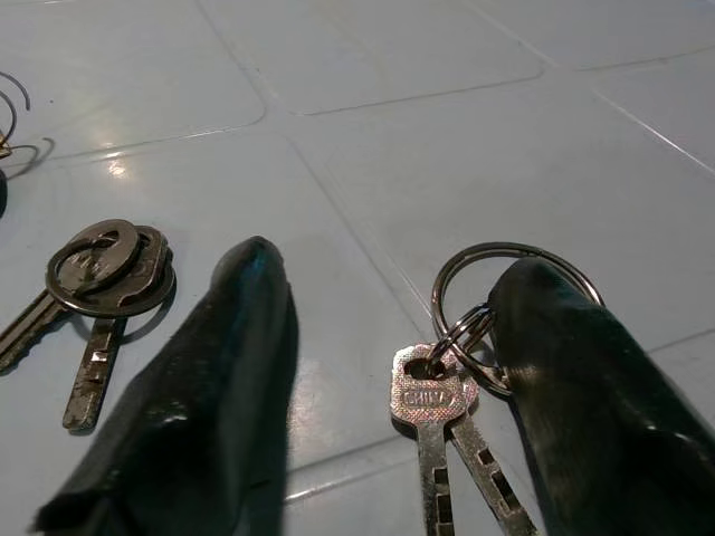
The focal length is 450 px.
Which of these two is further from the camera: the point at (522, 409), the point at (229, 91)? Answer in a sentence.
Of the pair the point at (522, 409) and the point at (229, 91), the one farther out is the point at (229, 91).

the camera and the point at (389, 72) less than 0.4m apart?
Yep

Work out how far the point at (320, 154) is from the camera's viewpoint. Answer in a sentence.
The point at (320, 154) lies at roughly 0.141m from the camera.

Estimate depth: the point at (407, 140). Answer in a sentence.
The estimated depth of the point at (407, 140) from the camera is 0.147m.

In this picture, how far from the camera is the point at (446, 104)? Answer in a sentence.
Looking through the camera, the point at (446, 104) is about 0.161m away.

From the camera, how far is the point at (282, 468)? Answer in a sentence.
Along the camera's viewing axis, the point at (282, 468) is 0.085m out.

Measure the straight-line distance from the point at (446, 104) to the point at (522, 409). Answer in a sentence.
The point at (522, 409) lies at a distance from the point at (446, 104) of about 0.112m.

